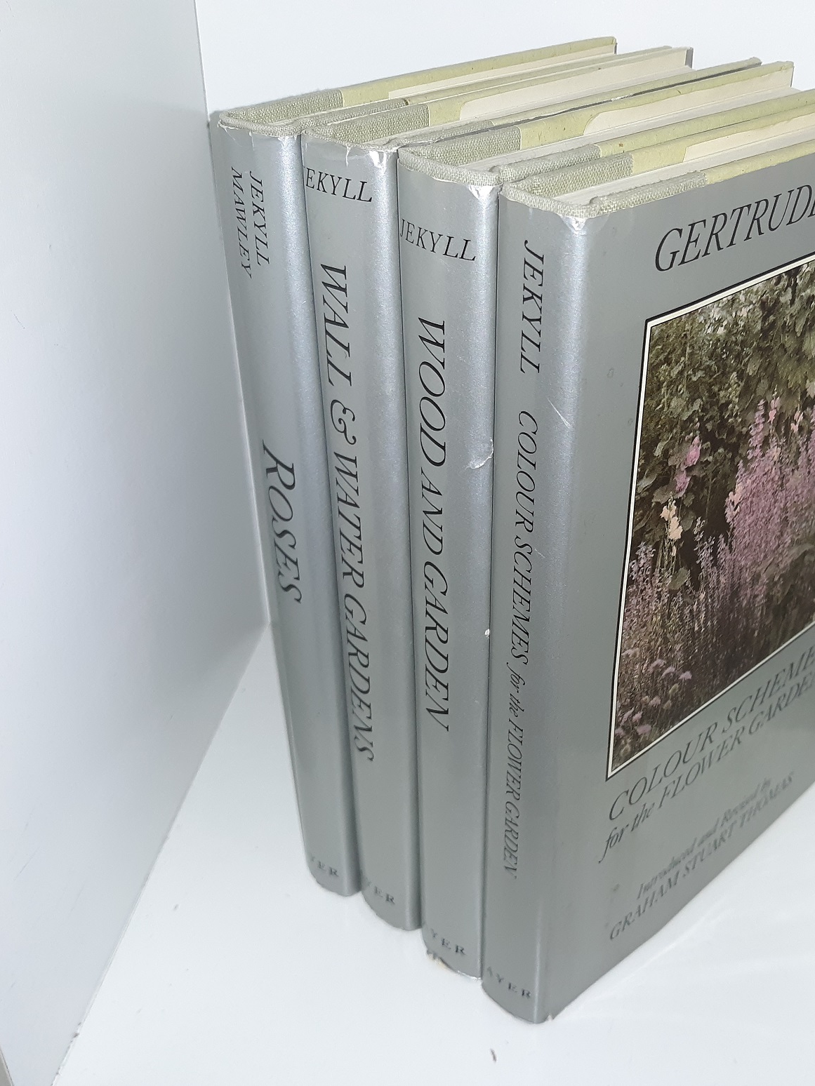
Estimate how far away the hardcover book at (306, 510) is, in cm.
34.7
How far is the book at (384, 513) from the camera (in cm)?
33.7
